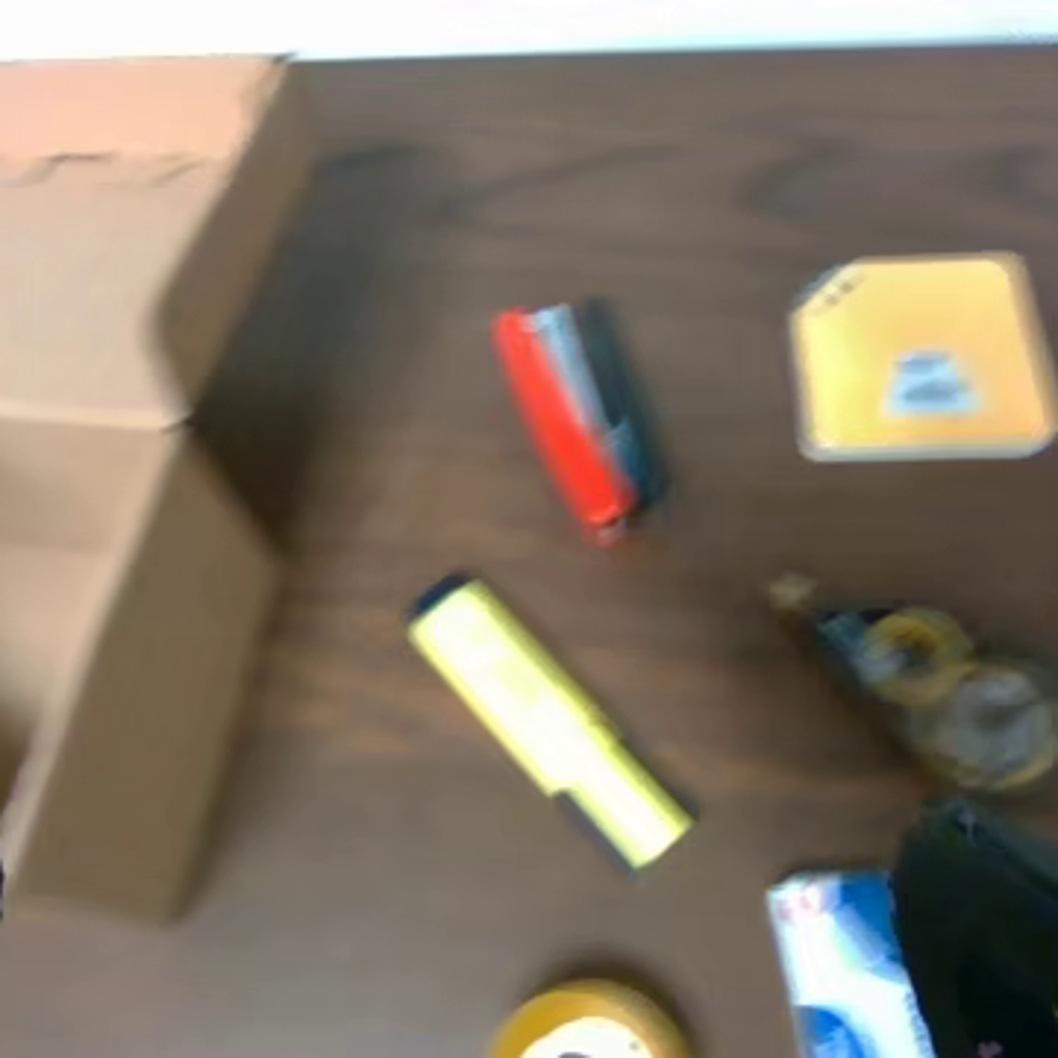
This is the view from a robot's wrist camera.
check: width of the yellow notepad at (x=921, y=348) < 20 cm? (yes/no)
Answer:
Yes.
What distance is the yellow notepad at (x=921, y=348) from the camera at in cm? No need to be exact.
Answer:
35 cm.
